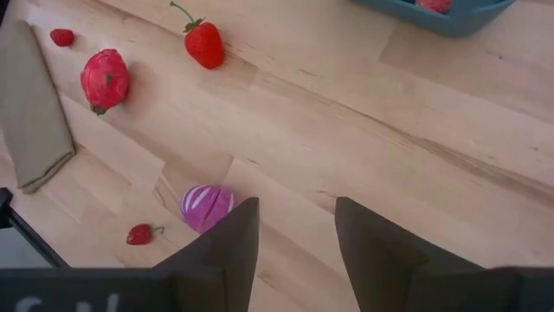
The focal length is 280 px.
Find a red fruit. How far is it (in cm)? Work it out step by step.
Pixel: (103, 78)
Endpoints: (94, 55), (116, 105)
Apparent span = √((116 - 94)² + (105 - 55)²) = 55 px
Real span ≈ 5.9 cm
Distance = focal length × real span / apparent span = 280 × 5.9 / 55 = 30.0 cm
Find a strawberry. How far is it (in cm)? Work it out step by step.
Pixel: (205, 45)
Endpoints: (184, 37), (216, 26)
Apparent span = √((216 - 184)² + (37 - 26)²) = 34 px
Real span ≈ 3.4 cm
Distance = focal length × real span / apparent span = 280 × 3.4 / 34 = 28.0 cm
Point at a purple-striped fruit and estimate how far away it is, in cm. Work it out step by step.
Pixel: (206, 206)
Endpoints: (184, 221), (226, 186)
Apparent span = √((226 - 184)² + (221 - 186)²) = 55 px
Real span ≈ 5.0 cm
Distance = focal length × real span / apparent span = 280 × 5.0 / 55 = 25.5 cm
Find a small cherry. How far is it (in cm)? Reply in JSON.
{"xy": [141, 233], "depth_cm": 31.2}
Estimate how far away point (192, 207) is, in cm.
25.0
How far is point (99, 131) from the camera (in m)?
0.364
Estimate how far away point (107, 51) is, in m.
0.322
